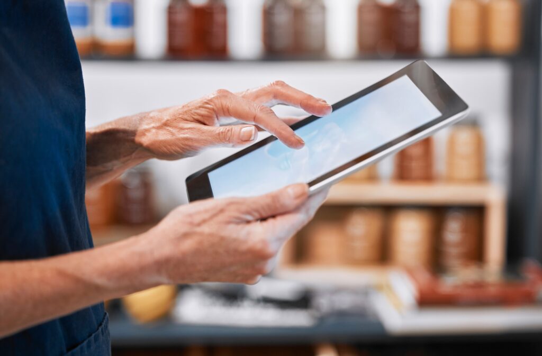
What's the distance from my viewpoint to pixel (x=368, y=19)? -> 1.75 meters
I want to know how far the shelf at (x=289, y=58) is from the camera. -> 1.76 meters
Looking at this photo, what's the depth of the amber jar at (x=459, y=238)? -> 1.77 meters
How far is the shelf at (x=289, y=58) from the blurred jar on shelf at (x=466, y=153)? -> 0.37 meters
